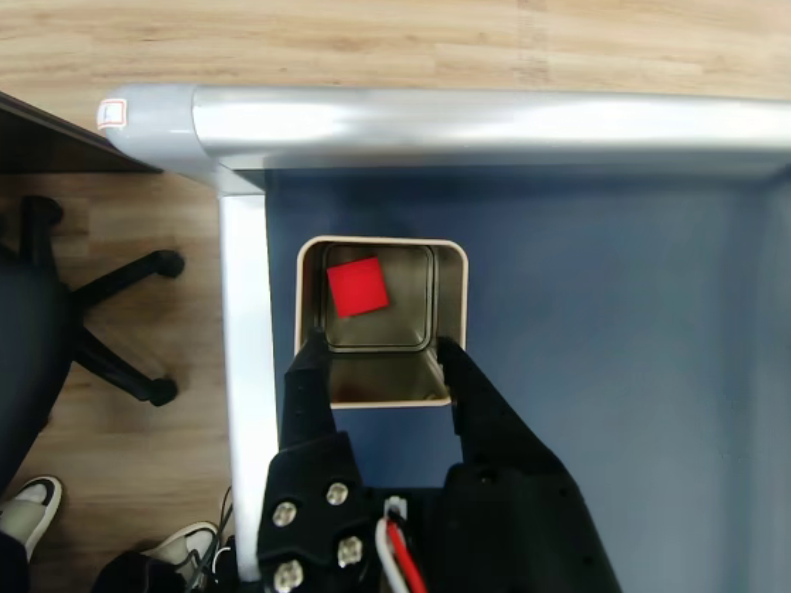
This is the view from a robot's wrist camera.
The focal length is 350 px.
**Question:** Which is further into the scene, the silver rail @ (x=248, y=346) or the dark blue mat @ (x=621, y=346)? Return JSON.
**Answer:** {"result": "dark blue mat"}

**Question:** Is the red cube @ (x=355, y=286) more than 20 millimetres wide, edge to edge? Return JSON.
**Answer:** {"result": true}

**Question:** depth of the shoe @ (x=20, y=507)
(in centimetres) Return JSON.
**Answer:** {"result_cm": 71.0}

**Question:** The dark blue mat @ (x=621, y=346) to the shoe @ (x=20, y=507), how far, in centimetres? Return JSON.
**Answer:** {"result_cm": 117.6}

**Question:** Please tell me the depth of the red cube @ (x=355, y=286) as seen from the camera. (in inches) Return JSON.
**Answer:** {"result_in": 8.6}

